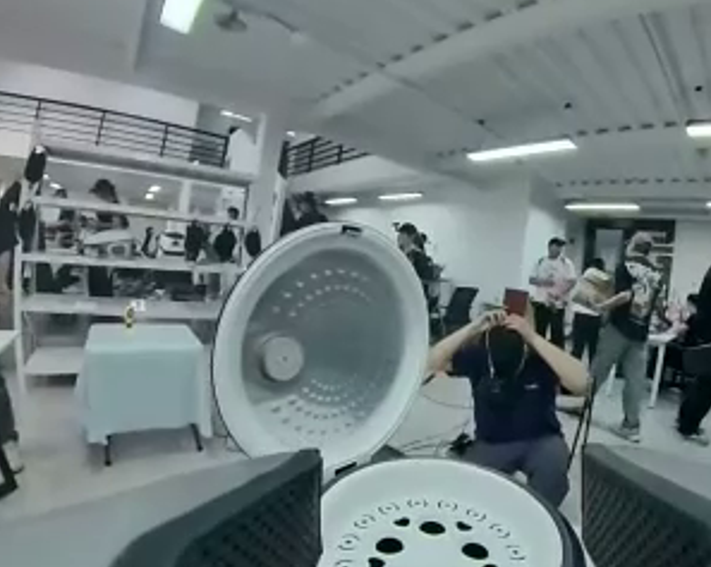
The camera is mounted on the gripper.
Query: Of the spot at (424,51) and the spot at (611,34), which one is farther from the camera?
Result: Ranking the spot at (611,34) and the spot at (424,51) by depth, the farther comes out as the spot at (424,51).
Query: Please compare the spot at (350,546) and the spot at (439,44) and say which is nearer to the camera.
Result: Between the spot at (350,546) and the spot at (439,44), the lens is nearest to the spot at (350,546).
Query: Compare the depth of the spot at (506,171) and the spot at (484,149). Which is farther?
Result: Between the spot at (506,171) and the spot at (484,149), the object deeper in the scene is the spot at (506,171).
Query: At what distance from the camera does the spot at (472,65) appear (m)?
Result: From where the picture was taken, the spot at (472,65) is about 2.52 meters away.
